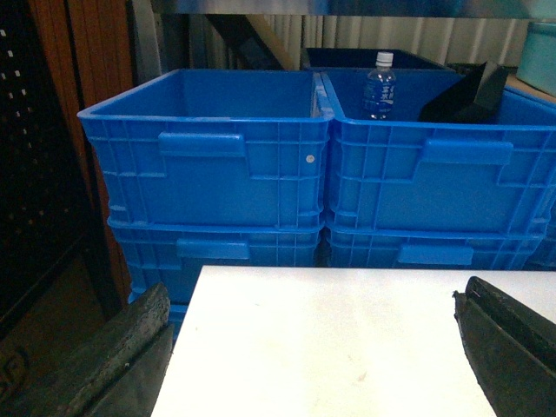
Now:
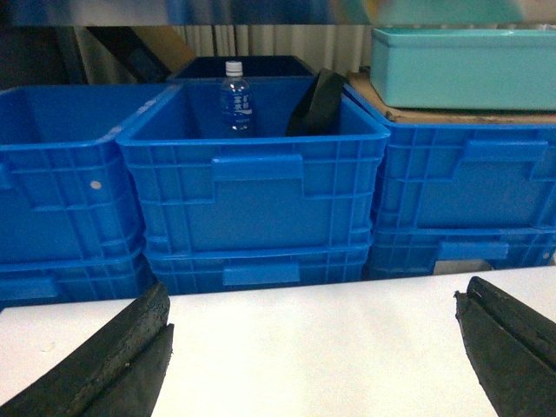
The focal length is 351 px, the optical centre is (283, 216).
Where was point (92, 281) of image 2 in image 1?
[279, 248]
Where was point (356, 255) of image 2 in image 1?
[526, 245]
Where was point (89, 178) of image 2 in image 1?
[306, 152]
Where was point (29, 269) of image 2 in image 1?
[230, 232]
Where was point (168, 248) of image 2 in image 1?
[356, 222]
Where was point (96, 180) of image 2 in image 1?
[312, 154]
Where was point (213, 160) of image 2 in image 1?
[427, 142]
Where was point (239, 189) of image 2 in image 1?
[438, 172]
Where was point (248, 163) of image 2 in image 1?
[461, 147]
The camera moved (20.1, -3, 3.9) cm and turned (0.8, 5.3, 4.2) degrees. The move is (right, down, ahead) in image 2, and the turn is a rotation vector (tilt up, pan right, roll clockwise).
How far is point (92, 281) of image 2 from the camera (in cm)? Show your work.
Same point in image 1: (279, 248)
Lens distortion: small
Without the rotation = (279, 248) rotated by (-0.8, -5.3, -4.2) degrees = (249, 255)
Shift in x = 249 - 92 = 157 px
Pixels from centre = 249 - 283 = -34 px
Depth = (focal length * move right - pixels from centre * move ahead) / shift = (351 * 20.1 - (-34) * 3.9) / 157 = (7055.1 - (-132.6)) / 157 = 7187.7 / 157 = 45.8 cm
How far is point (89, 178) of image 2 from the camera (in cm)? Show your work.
Same point in image 1: (306, 152)
Lens distortion: small
Without the rotation = (306, 152) rotated by (-0.8, -5.3, -4.2) degrees = (269, 157)
Shift in x = 269 - 89 = 180 px
Pixels from centre = 269 - 283 = -14 px
Depth = (focal length * move right - pixels from centre * move ahead) / shift = (351 * 20.1 - (-14) * 3.9) / 180 = (7055.1 - (-54.6)) / 180 = 7109.7 / 180 = 39.5 cm
